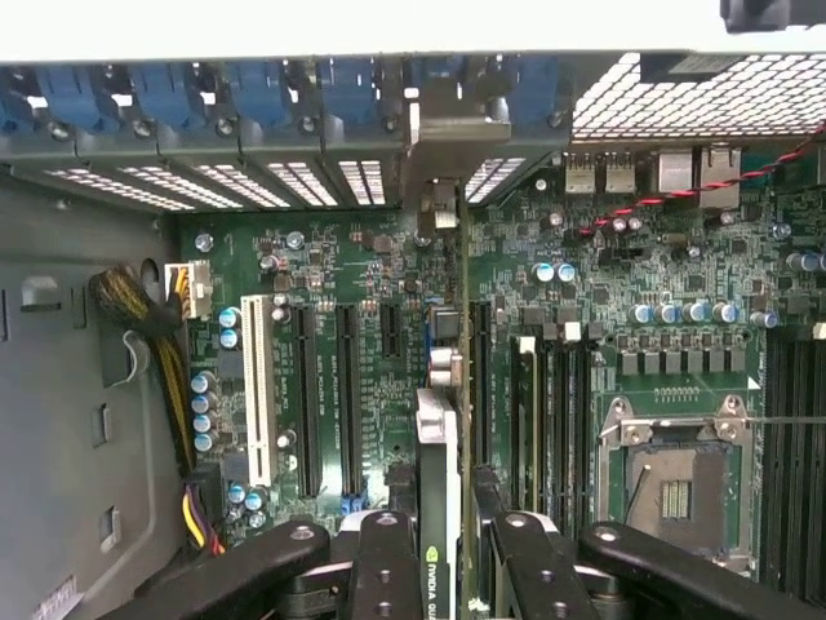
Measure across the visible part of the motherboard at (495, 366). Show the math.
Actual size ≈ 27.7 cm
Edge pixels: (191, 364), (770, 368)
Apparent size = √((770 − 191)² + (368 − 364)²) = 579 px
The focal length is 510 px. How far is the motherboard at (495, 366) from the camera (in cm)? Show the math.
Distance from the camera = focal length × actual size ÷ apparent size = 510 × 27.7 ÷ 579 = 24.4 cm
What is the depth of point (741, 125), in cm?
18.4
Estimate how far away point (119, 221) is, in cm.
19.3
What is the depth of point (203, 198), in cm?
19.3
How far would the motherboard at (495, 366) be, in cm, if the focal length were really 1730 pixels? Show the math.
Distance from the camera = focal length × actual size ÷ apparent size = 1730 × 27.7 ÷ 579 = 82.8 cm
